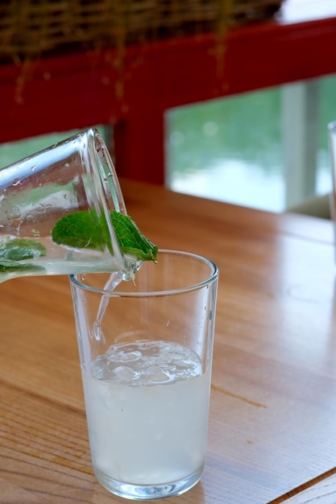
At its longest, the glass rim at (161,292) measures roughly 7.8 centimeters.
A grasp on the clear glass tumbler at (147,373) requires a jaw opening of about 7.0 centimeters.
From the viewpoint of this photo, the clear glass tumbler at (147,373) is 70.6 centimeters away.
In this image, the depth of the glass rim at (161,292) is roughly 69.3 centimeters.
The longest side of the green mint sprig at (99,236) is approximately 5.3 centimeters.
